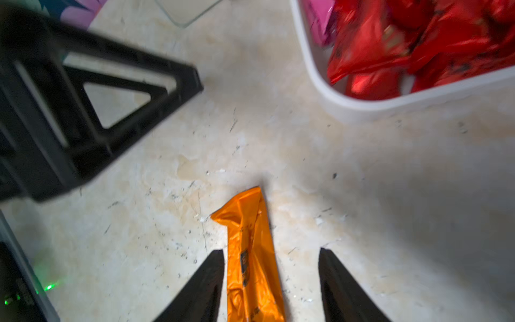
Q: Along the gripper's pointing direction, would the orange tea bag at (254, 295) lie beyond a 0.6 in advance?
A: Yes
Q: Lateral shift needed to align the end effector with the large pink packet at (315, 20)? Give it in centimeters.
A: Right: 4.8 cm
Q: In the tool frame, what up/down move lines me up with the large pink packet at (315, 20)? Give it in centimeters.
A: Up: 12.0 cm
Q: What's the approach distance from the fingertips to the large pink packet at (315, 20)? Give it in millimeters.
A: Around 146 mm
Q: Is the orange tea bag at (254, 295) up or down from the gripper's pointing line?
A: Down
